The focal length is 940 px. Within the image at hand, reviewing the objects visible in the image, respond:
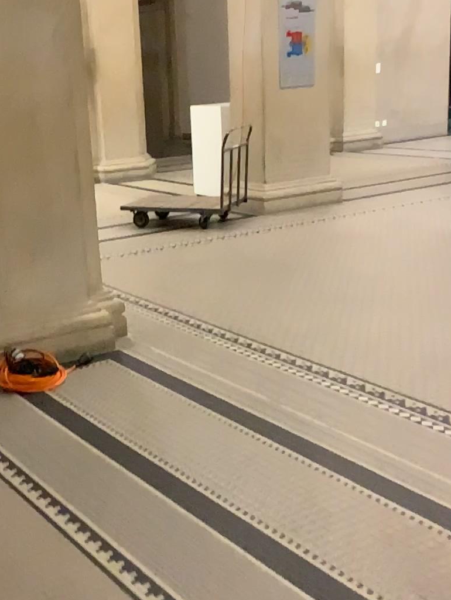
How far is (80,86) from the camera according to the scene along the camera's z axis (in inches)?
191

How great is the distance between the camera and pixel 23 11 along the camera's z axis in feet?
15.0

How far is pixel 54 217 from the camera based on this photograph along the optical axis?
4.90 metres

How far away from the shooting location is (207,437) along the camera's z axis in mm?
3911

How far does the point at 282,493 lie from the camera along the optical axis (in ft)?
11.0

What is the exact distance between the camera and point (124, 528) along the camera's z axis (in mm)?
3126

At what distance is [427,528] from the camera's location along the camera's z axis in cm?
306

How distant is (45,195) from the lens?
4.83 metres

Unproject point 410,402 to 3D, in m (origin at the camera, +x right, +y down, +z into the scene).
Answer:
(0.82, 0.45, 4.19)

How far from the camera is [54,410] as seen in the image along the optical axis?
4267 millimetres
